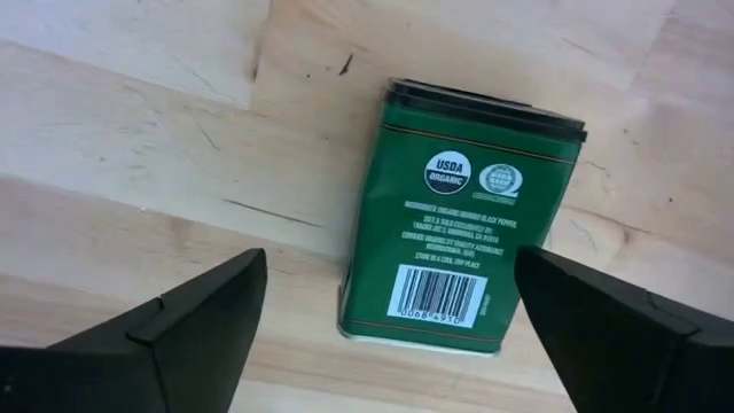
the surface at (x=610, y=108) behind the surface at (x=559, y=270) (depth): 35mm.
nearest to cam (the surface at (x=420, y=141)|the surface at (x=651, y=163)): The surface at (x=420, y=141).
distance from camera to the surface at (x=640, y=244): 150mm.
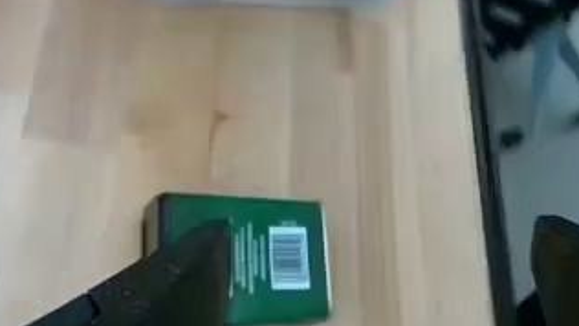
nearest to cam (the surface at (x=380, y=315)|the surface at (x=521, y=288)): The surface at (x=380, y=315).
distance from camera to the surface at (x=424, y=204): 365mm.
